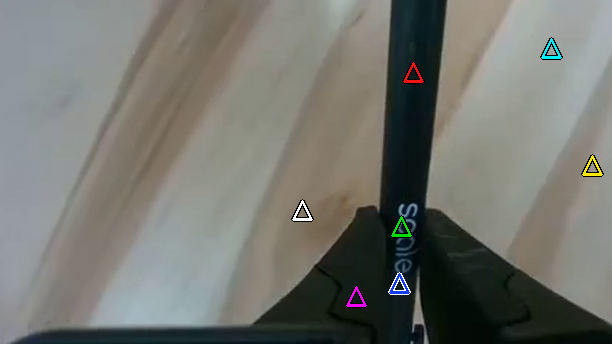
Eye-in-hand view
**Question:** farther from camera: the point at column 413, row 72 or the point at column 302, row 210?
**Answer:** point at column 302, row 210

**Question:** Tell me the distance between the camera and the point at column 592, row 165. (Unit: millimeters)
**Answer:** 160

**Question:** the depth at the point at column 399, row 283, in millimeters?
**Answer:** 94

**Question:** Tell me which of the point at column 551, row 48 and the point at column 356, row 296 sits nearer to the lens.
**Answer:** point at column 356, row 296

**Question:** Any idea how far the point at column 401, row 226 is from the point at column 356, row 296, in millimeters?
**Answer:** 34

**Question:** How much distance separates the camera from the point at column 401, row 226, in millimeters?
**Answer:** 96

